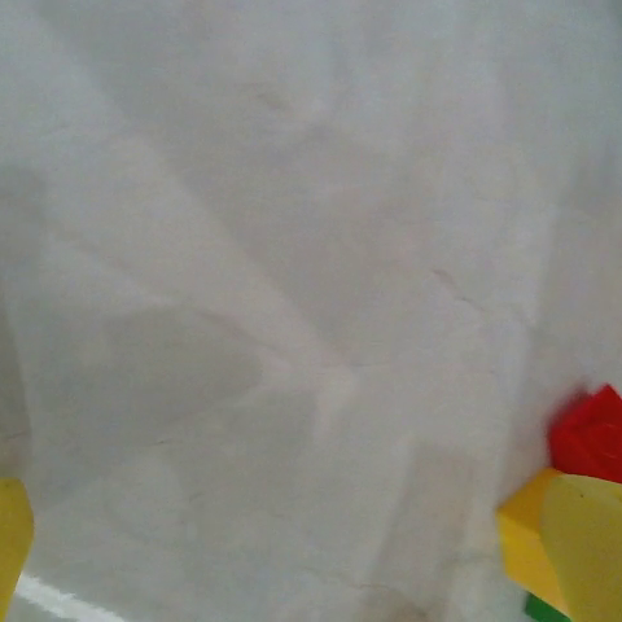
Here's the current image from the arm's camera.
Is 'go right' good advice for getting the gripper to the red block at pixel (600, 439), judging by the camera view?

yes

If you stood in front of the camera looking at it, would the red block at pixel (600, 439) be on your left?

yes

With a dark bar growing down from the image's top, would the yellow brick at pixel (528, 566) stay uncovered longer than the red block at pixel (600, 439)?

yes

